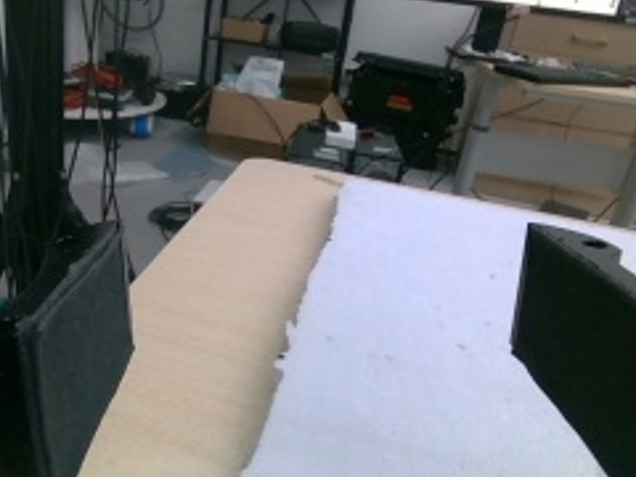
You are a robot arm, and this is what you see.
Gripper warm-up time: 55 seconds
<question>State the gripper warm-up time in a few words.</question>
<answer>55 seconds</answer>
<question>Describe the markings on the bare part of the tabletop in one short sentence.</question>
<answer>It has a faint, light wood grain.</answer>
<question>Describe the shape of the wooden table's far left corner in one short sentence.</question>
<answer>The far left corner of the table is rounded.</answer>
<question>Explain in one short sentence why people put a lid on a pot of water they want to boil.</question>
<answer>A lid traps heat, so the water boils sooner.</answer>
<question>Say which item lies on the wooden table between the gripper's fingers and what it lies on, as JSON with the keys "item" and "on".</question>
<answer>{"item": "white sheet", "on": "wooden table"}</answer>
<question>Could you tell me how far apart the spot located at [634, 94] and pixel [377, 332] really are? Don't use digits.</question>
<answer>One thousand five hundred ninety-two millimetres</answer>
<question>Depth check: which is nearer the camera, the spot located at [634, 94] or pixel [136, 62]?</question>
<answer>The spot located at [634, 94]</answer>
